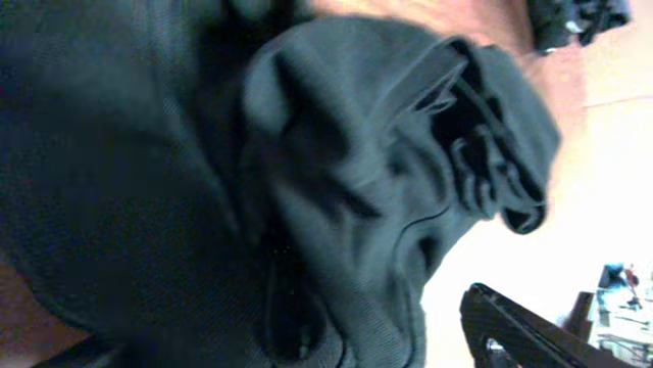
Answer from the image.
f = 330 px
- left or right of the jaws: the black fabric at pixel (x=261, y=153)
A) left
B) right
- A)
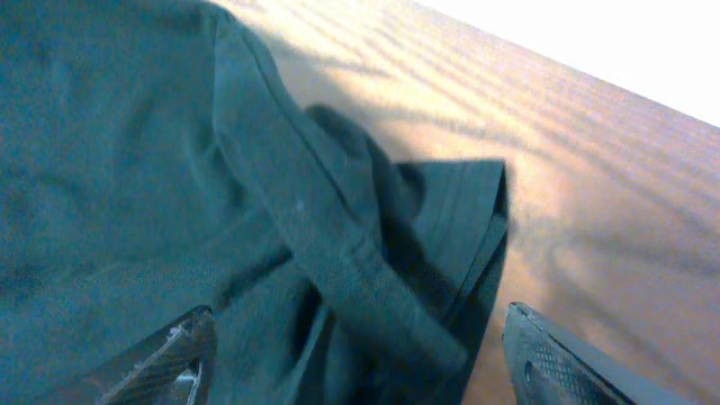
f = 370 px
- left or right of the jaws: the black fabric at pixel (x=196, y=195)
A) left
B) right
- A)
